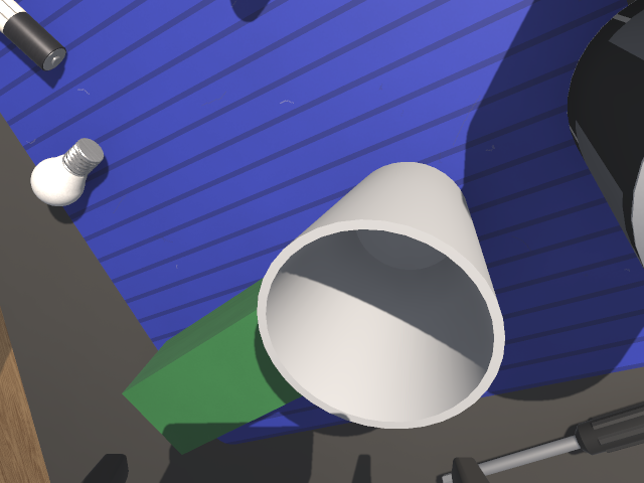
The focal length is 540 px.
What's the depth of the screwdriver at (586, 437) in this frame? around 257mm
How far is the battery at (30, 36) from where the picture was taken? around 239mm
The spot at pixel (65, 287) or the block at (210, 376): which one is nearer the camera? the block at (210, 376)
